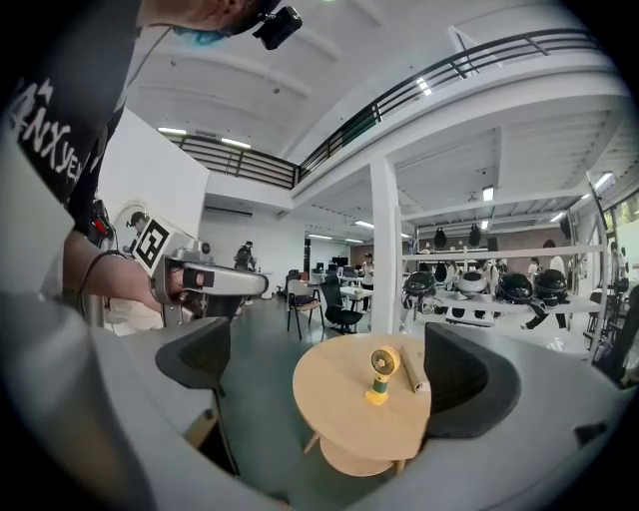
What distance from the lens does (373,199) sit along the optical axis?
1669 mm

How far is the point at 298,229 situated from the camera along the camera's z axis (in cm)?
502.9

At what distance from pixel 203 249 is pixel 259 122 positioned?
6463mm

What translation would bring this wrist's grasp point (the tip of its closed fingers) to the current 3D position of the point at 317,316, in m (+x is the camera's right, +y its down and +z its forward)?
(-0.058, 1.272, 2.850)

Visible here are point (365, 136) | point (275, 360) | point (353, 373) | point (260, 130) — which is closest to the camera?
point (353, 373)

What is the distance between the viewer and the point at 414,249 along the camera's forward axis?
1.470 meters

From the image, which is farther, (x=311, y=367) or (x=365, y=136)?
(x=365, y=136)

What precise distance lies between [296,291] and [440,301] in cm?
184.3

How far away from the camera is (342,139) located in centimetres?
244.1

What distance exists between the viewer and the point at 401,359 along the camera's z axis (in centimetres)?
45.9

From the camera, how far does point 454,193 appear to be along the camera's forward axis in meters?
2.423

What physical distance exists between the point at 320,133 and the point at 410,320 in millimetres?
5353

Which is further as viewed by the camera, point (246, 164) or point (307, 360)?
point (246, 164)

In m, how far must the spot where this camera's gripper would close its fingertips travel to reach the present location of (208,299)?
0.176

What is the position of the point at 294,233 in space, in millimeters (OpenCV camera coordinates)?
(-864, -641, 4925)

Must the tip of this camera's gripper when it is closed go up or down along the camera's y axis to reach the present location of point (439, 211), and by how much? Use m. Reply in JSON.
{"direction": "up", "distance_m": 0.436}

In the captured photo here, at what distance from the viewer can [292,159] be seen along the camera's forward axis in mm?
4968

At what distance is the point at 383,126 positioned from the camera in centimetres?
141.0

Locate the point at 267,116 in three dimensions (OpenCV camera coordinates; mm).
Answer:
(-1820, -4676, 3985)

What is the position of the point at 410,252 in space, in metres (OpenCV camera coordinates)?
(0.959, -0.004, 1.459)

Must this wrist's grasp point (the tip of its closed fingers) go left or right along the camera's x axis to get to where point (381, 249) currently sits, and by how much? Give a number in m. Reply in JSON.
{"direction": "right", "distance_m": 0.668}

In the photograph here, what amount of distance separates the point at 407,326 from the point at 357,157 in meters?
2.323

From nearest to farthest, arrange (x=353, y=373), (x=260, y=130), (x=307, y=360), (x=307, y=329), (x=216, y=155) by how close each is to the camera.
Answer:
1. (x=353, y=373)
2. (x=307, y=360)
3. (x=307, y=329)
4. (x=216, y=155)
5. (x=260, y=130)

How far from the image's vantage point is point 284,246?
15.383ft

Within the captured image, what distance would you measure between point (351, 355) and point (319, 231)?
197.23 inches

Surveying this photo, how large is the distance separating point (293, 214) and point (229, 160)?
6.996 feet

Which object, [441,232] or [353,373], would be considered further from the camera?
[441,232]
